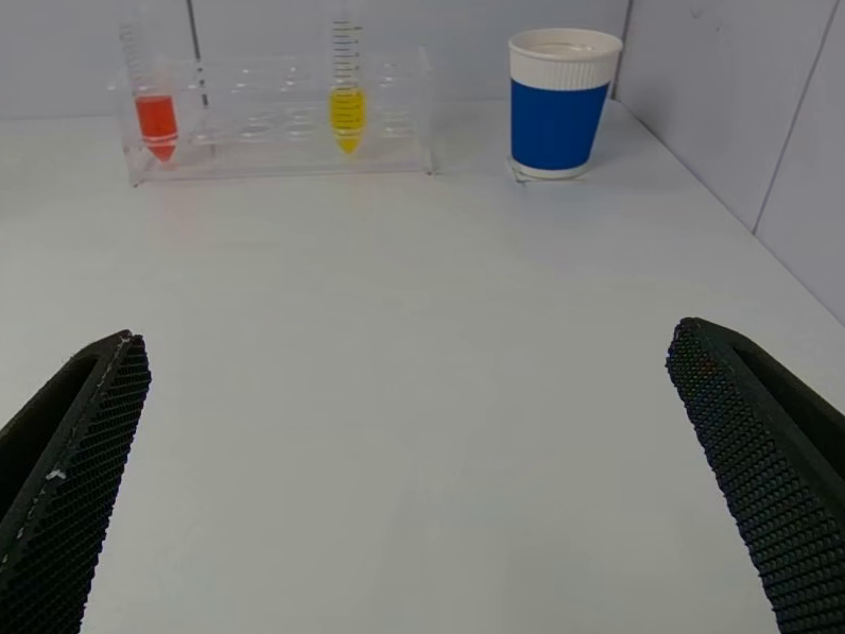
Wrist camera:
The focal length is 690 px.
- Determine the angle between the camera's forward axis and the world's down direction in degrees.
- 56°
